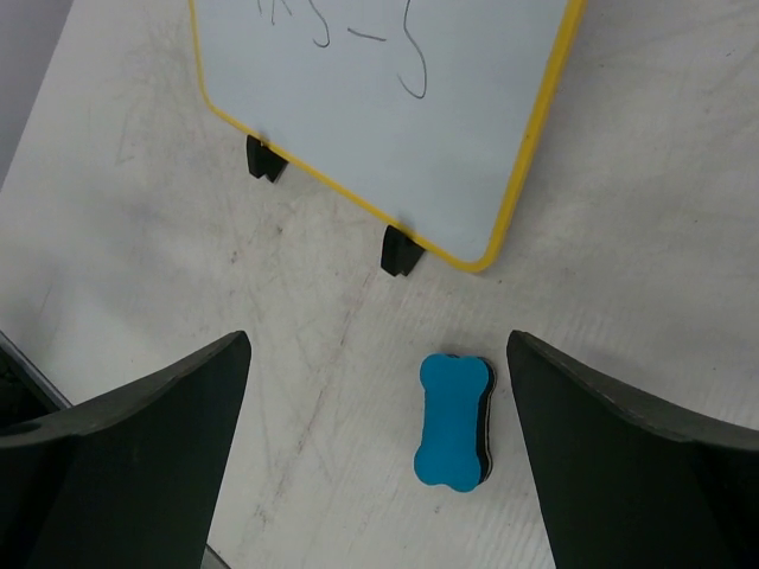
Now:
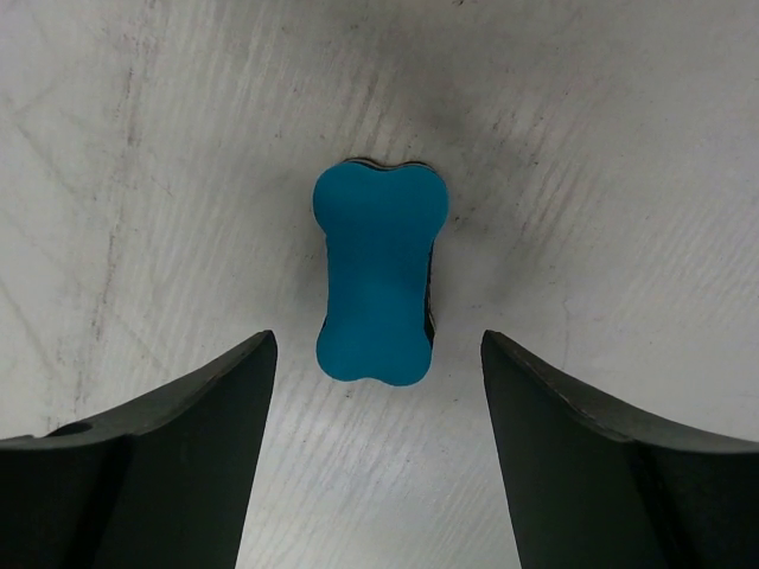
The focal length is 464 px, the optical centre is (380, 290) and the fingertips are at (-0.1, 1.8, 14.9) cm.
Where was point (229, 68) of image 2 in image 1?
[391, 311]
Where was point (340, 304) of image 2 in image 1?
[429, 433]
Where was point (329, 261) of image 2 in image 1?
[425, 405]
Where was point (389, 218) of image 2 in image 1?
[457, 382]
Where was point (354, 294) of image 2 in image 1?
[437, 426]
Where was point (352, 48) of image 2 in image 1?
[449, 302]
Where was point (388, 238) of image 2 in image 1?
[456, 393]
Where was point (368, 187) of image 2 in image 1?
[448, 365]
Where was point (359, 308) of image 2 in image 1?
[439, 436]
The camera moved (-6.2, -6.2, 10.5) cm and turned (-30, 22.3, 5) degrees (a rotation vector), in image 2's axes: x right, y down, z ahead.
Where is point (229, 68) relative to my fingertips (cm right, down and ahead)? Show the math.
In image 1: (391, 311)
Lens distortion: small
With the camera's turn undone = (391, 311) rotated by (30, -22.3, -5) degrees = (176, 45)
Shift in x = 176 - 229 = -53 px
Pixels from centre = 176 - 380 = -204 px
Depth = (focal length · move right - pixels from centre · move ahead) / shift = (464 · (-6.2) - (-204) · 10.5) / (-53) = (-2876.8 - (-2142)) / (-53) = -734.8 / (-53) = 13.9 cm
Right of the camera = (x - centre x) · depth / focal length = (229 - 380) · 13.9 / 464 = -4.5 cm
Down from the camera = (y - centre y) · depth / focal length = (68 - 290) · 13.9 / 464 = -6.7 cm
From the fingertips = (right, down, depth) - fingertips = (-4.5, -6.7, 13.9) - (-0.1, 1.8, 14.9) = (-4.4, -8.5, -1.0) cm
Between the fingers? no
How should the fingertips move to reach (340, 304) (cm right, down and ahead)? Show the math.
In image 1: (429, 433)
Lens distortion: small
With the camera's turn undone = (429, 433) rotated by (30, -22.3, -5) degrees = (243, 185)
Shift in y = 185 - 304 = -119 px
Pixels from centre = 185 - 290 = -105 px
Depth = (focal length · move down - pixels from centre · move ahead) / shift = (464 · (-6.2) - (-105) · 10.5) / (-119) = (-2876.8 - (-1102.5)) / (-119) = -1774.3 / (-119) = 14.9 cm
Right of the camera = (x - centre x) · depth / focal length = (340 - 380) · 14.9 / 464 = -1.3 cm
Down from the camera = (y - centre y) · depth / focal length = (304 - 290) · 14.9 / 464 = 0.4 cm
From the fingertips = (right, down, depth) - fingertips = (-1.3, 0.4, 14.9) - (-0.1, 1.8, 14.9) = (-1.2, -1.4, 0.0) cm
Between the fingers? maybe
